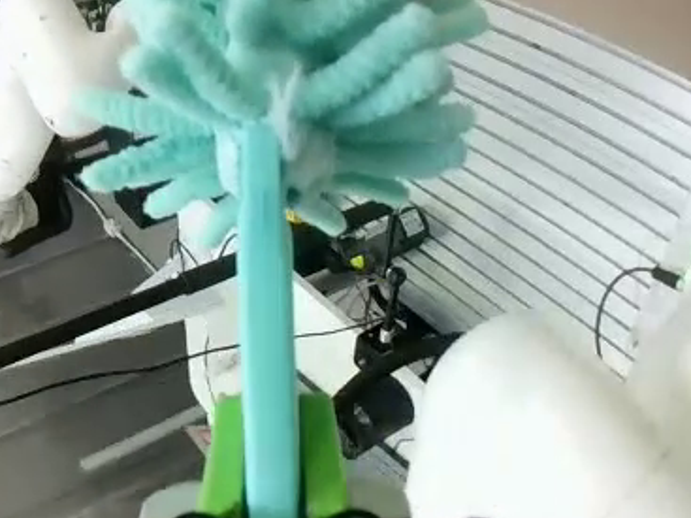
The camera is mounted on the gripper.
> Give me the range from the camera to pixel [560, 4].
Maybe 19.3 inches.
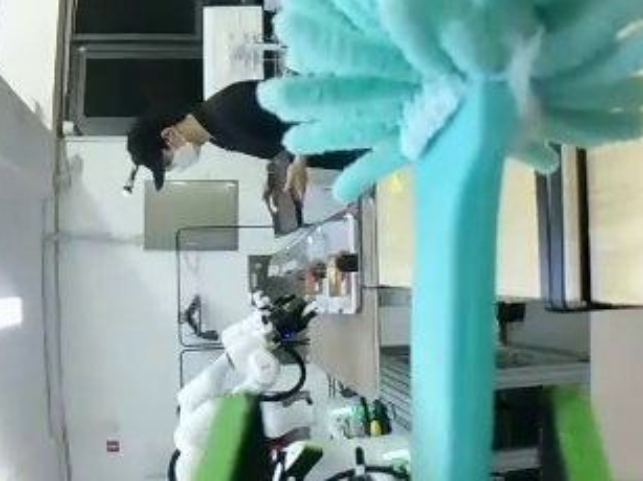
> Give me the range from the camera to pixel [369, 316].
Maybe 85.5 inches.
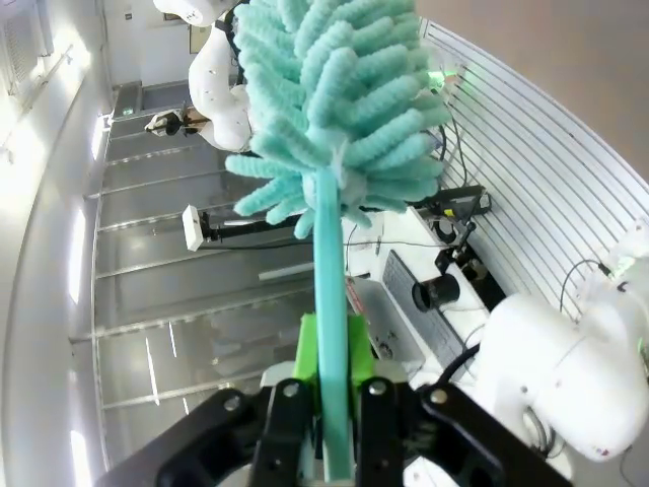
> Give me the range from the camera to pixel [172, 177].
Maybe 148.2 inches.
